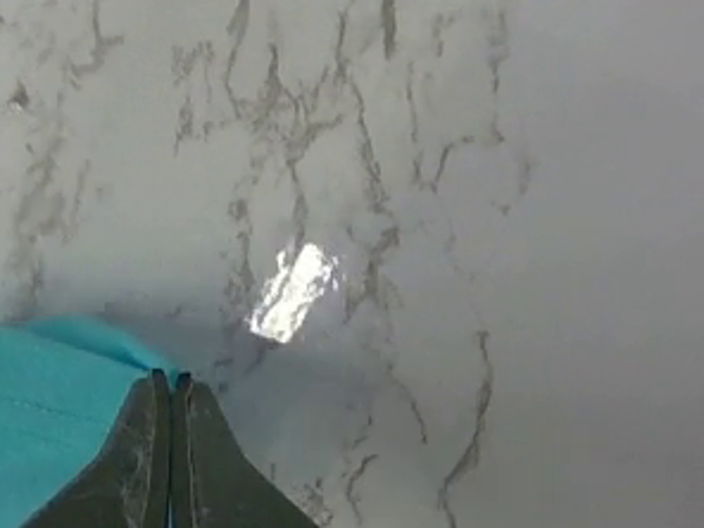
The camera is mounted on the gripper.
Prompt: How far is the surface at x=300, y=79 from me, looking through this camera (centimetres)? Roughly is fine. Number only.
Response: 17

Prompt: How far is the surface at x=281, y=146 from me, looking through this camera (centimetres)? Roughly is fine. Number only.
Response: 17

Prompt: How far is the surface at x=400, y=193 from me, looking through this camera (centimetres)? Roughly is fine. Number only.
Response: 16

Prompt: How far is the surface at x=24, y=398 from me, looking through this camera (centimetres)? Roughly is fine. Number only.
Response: 18

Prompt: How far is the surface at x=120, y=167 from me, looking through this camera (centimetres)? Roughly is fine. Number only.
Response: 18

